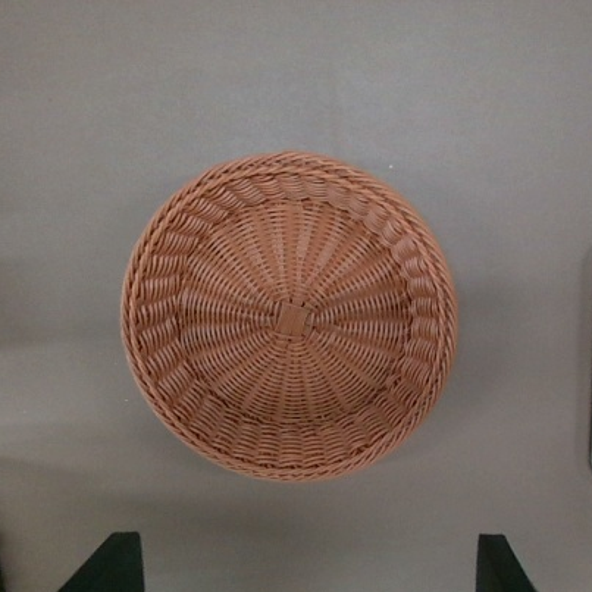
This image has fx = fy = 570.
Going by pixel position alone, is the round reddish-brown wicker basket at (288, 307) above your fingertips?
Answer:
Yes.
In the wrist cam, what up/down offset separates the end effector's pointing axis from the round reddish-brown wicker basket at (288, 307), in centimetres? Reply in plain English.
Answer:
Roughly 3.9 cm up.
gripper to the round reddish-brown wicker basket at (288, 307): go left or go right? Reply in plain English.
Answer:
My answer: left.
